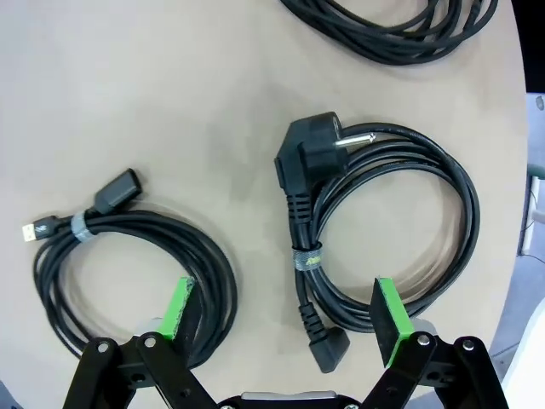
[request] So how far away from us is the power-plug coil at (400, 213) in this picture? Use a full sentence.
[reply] From the lens, the power-plug coil at (400, 213) is about 207 mm away.
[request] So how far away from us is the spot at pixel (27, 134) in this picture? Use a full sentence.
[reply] From the lens, the spot at pixel (27, 134) is about 165 mm away.
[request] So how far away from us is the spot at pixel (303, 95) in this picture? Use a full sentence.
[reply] From the lens, the spot at pixel (303, 95) is about 180 mm away.
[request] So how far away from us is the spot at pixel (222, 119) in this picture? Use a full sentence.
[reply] From the lens, the spot at pixel (222, 119) is about 179 mm away.
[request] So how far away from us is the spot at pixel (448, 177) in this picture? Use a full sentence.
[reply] From the lens, the spot at pixel (448, 177) is about 195 mm away.
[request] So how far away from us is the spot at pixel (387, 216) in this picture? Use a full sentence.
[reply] From the lens, the spot at pixel (387, 216) is about 207 mm away.
